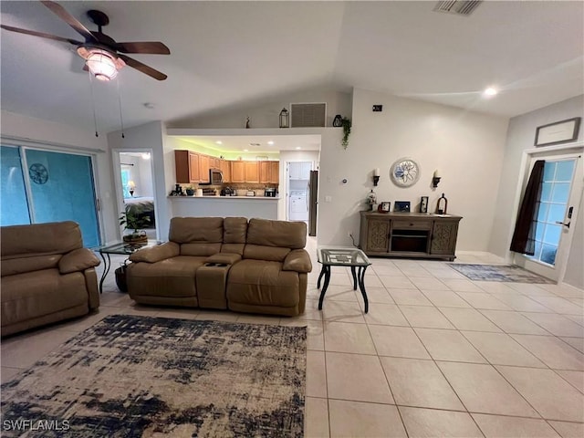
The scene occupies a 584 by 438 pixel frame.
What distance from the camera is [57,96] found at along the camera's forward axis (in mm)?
3352

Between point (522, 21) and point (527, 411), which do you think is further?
point (522, 21)

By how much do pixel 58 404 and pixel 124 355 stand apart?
1.47 feet

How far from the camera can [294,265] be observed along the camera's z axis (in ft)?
8.17

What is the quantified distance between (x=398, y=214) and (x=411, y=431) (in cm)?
354

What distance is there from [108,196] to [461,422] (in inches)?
253

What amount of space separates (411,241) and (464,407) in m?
3.40

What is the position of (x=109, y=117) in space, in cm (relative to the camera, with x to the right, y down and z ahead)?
(-331, -185, 434)

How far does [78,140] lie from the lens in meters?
4.45

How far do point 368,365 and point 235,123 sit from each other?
16.6ft

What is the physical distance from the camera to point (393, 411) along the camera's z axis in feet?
5.01

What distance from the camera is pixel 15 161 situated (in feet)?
12.1

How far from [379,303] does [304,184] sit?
6.35 metres

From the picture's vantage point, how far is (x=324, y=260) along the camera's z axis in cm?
263

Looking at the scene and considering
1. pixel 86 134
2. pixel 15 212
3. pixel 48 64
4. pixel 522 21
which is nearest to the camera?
pixel 522 21

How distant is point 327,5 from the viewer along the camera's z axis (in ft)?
8.25

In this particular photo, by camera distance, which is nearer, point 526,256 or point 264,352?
point 264,352

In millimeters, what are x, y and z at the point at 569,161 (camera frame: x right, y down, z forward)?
(4070, -849, 3498)

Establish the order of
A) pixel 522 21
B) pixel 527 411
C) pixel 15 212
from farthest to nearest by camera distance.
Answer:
pixel 15 212 → pixel 522 21 → pixel 527 411

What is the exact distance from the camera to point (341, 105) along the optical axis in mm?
4992

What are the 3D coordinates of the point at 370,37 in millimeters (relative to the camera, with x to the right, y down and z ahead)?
(992, -2303, 3037)

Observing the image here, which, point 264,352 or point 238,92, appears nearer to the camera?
point 264,352

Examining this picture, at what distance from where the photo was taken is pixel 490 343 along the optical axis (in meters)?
2.20
